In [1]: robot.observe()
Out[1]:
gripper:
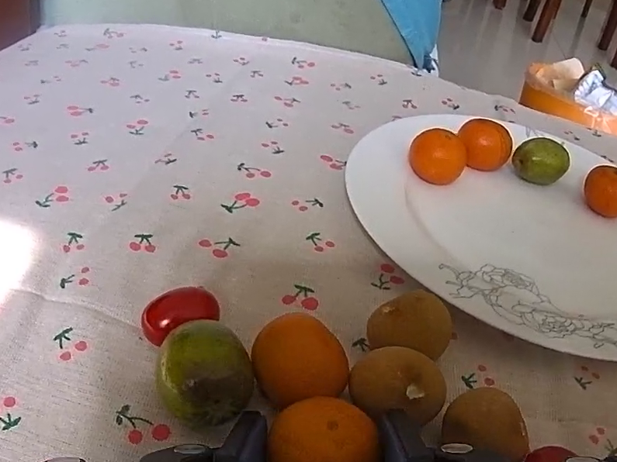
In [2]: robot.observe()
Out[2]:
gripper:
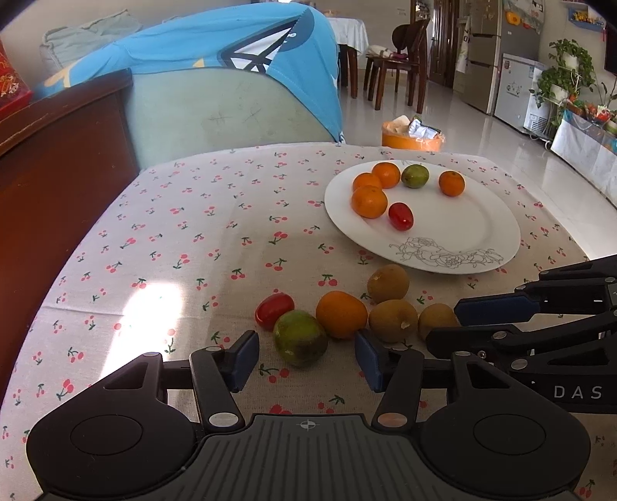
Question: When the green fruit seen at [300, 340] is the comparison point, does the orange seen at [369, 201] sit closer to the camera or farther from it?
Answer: Farther

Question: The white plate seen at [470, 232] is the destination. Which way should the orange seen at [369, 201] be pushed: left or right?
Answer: Right

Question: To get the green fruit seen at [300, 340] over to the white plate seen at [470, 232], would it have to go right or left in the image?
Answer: Right

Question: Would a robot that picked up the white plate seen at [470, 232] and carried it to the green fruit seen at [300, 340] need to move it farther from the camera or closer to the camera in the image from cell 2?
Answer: Closer

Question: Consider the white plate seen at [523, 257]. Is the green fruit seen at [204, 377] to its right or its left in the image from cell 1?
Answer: Left

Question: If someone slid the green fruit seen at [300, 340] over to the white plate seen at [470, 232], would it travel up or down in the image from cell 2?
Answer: Up

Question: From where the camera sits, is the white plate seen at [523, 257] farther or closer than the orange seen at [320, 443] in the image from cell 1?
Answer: Farther

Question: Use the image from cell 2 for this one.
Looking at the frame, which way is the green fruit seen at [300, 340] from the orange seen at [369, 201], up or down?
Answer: Down

